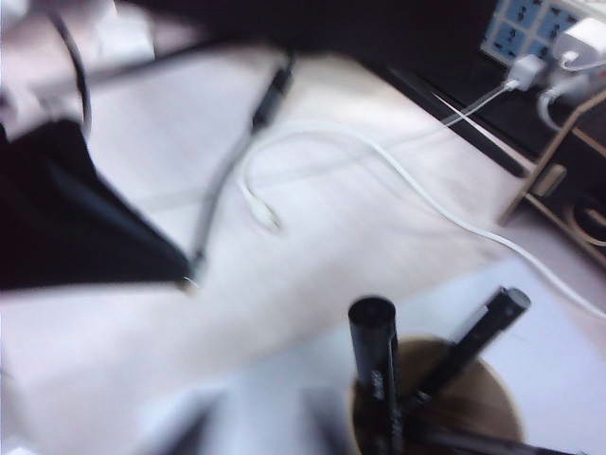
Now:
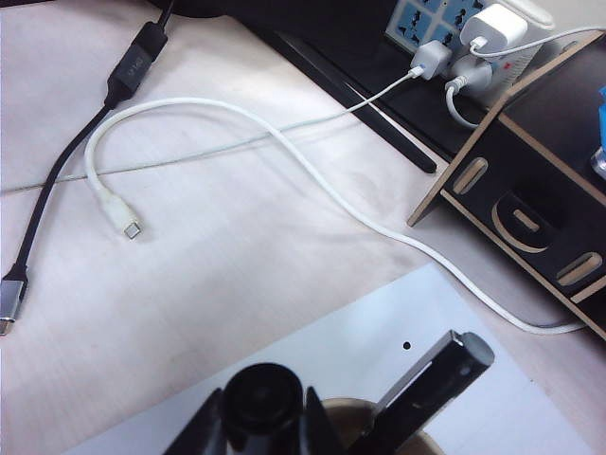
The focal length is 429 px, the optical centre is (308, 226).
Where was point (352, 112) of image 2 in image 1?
[448, 127]
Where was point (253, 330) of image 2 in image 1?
hidden
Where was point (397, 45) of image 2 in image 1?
[494, 60]
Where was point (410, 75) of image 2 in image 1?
[506, 89]
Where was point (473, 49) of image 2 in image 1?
[564, 64]
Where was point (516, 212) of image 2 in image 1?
[592, 212]
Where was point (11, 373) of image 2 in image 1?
[200, 319]
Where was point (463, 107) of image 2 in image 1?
[559, 114]
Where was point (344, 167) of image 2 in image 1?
[438, 175]
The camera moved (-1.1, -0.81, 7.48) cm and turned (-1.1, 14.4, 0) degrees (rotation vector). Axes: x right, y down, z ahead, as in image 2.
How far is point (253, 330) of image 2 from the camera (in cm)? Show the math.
In image 1: hidden, so can't triangulate
Depth by eye ≈ 24.3 cm
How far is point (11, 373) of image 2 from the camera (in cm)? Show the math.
In image 1: (200, 319)
Lens distortion: small
With the camera's turn undone = (200, 319) rotated by (1.1, -14.4, 0) degrees = (76, 320)
Shift in x = 76 − 11 = 65 px
Pixels from centre = 76 − 308 = -232 px
Depth = (focal length × move right − pixels from centre × move ahead) / shift = (429 × (-1.1) − (-232) × 7.48) / 65 = (-471.9 − (-1735.36)) / 65 = 1263.46 / 65 = 19.4 cm
